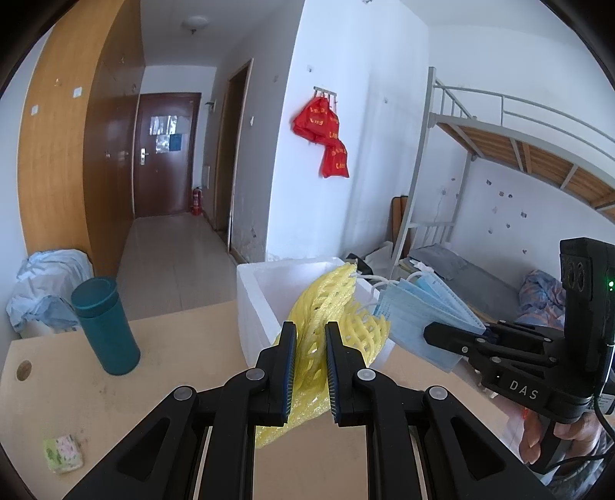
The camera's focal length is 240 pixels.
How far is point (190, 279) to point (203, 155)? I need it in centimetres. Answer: 233.8
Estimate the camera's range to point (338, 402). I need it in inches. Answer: 2.6
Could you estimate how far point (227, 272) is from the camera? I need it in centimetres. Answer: 204.4
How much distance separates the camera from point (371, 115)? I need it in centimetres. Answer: 160.8
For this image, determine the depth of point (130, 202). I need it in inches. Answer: 105.5
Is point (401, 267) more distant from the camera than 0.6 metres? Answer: yes
